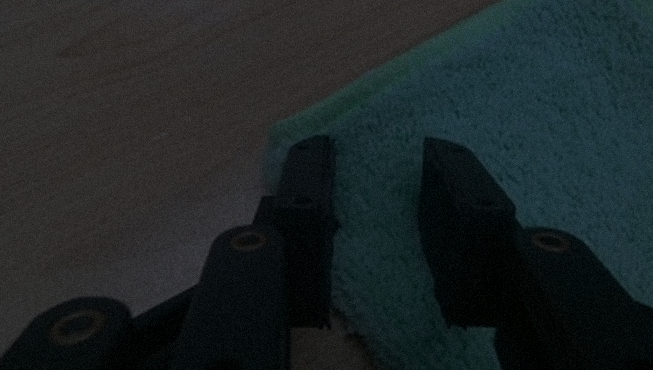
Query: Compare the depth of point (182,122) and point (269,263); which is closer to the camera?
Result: point (269,263)
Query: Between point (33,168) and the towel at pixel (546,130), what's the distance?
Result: approx. 13.1 centimeters
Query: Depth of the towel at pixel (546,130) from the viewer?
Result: approx. 11.2 centimeters
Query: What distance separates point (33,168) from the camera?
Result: approx. 11.2 centimeters
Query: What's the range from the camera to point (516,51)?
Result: approx. 12.5 centimeters
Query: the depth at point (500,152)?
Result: approx. 10.8 centimeters
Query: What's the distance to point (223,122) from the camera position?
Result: approx. 12.0 centimeters
